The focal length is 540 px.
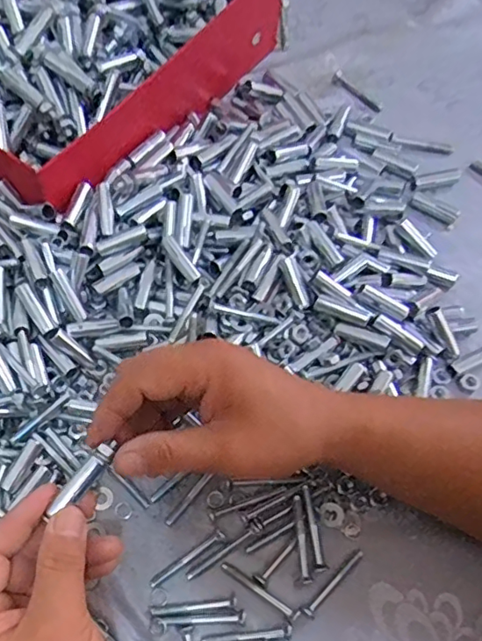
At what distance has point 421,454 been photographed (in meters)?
0.314

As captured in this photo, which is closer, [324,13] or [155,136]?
[155,136]

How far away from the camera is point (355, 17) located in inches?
24.40

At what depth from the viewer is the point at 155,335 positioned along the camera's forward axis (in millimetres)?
412

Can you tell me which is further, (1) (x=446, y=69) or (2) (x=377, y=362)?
(1) (x=446, y=69)

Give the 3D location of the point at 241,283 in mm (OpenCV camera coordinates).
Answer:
(-1, -24, 419)

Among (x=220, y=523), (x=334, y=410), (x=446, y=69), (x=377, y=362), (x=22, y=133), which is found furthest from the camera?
(x=446, y=69)

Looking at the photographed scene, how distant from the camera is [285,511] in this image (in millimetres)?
347

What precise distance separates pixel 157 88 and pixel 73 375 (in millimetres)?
258

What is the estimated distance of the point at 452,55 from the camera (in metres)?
0.597

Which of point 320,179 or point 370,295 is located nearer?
point 370,295

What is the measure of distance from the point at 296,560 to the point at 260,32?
459 mm

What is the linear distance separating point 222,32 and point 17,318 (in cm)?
30.9

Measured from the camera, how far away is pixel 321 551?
1.107ft

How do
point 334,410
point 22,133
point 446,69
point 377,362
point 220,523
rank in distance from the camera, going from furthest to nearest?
point 446,69
point 22,133
point 377,362
point 220,523
point 334,410

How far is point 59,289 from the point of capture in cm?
39.2

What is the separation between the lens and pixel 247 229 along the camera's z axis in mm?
448

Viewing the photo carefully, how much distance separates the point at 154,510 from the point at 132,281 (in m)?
0.179

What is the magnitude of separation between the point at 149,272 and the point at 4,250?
0.107 m

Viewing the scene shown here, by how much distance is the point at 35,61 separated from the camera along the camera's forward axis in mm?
457

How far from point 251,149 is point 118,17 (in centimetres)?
16.4

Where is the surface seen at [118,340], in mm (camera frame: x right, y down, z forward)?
(-90, 16, 393)

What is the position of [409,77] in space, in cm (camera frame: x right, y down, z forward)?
(15.0, -21.4, 58.0)
